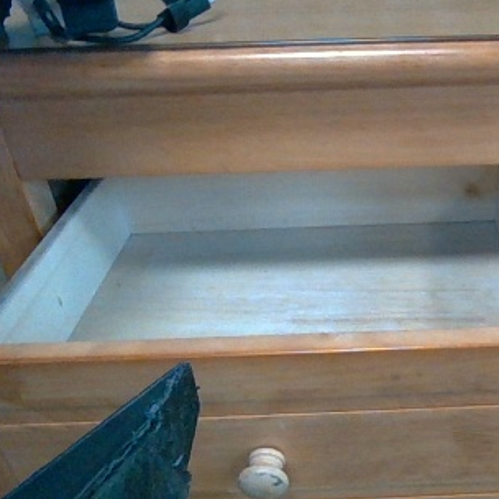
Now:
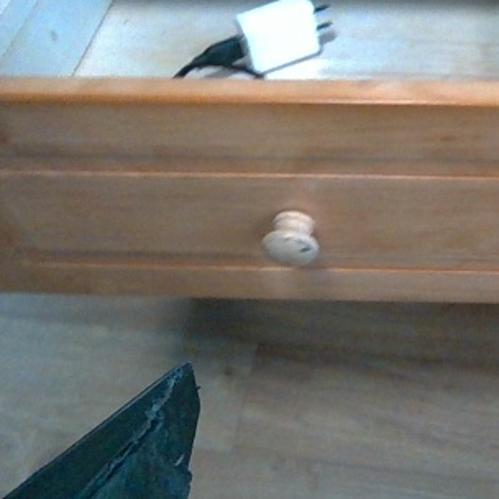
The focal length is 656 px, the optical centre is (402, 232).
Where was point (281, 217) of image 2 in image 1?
[255, 454]
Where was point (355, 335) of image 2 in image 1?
out of view
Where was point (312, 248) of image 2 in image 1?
[283, 482]
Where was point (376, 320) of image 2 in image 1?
out of view
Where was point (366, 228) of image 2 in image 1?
[332, 460]
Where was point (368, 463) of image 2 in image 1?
out of view
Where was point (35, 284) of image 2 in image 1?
out of view
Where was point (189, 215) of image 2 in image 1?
hidden
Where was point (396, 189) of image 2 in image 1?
[355, 423]
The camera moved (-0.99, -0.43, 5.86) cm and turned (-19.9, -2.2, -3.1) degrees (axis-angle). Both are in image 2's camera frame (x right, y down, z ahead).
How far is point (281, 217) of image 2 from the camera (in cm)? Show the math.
In image 1: (255, 454)
Lens distortion: small
Without the rotation = (255, 454) rotated by (19.9, 2.2, 3.1) degrees = (283, 211)
Shift in y = 211 − 217 = -6 px, too small to triangulate
Depth ≈ 29.6 cm
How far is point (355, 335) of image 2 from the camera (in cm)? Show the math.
In image 1: out of view, so can't triangulate
Depth ≈ 64.3 cm
